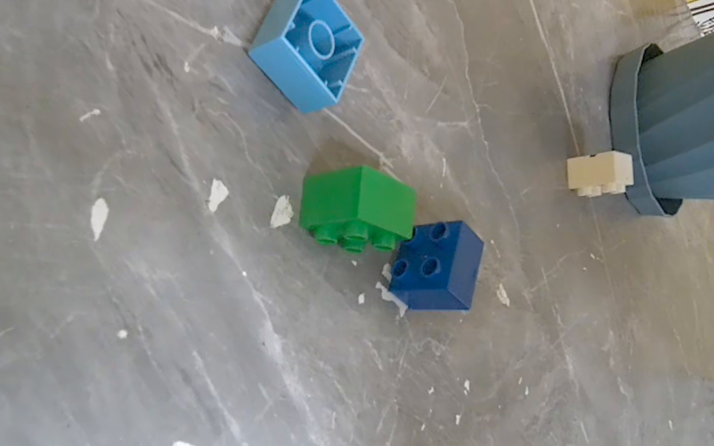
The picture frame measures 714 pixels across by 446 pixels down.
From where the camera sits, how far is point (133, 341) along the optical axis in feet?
0.57

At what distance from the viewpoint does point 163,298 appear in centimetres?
18.4

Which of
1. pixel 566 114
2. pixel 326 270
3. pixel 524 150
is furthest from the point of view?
pixel 566 114

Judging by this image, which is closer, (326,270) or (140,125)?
(140,125)

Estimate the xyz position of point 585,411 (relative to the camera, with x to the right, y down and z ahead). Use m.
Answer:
(0.154, 0.122, 0.414)

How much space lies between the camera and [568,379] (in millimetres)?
398

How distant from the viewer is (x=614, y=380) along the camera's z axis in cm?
45.9

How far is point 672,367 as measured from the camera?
0.56 meters

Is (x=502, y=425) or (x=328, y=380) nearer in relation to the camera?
(x=328, y=380)

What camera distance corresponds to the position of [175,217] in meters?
0.19

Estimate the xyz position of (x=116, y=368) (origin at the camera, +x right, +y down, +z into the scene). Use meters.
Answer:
(-0.072, 0.041, 0.170)

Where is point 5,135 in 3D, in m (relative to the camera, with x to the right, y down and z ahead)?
(-0.095, -0.022, 0.154)

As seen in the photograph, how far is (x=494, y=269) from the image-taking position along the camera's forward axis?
33.9 cm

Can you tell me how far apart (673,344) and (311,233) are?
0.47 meters

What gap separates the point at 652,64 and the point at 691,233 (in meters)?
0.21

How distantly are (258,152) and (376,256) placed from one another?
7.4cm

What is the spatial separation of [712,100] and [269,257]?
377 millimetres

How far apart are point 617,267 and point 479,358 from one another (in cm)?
21.3

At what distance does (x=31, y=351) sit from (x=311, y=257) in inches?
4.28

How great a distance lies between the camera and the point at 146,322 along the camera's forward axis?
0.18 m

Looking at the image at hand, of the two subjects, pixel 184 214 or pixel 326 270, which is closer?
pixel 184 214

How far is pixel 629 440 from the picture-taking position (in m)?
0.47

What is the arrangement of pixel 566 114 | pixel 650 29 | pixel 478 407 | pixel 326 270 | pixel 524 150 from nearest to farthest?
1. pixel 326 270
2. pixel 478 407
3. pixel 524 150
4. pixel 566 114
5. pixel 650 29
